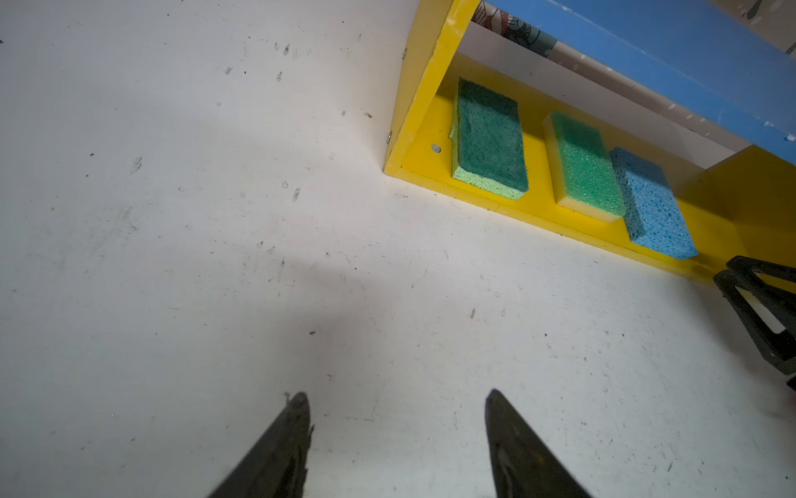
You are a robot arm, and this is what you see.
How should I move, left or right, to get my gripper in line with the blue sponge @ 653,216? right
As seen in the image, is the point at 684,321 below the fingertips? no
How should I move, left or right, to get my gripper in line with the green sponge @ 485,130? right
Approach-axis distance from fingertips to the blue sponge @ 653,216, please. 8.7 inches
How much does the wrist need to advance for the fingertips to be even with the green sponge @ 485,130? 8.6 inches
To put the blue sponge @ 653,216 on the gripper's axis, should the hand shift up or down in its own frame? down
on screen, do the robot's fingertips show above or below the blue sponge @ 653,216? below
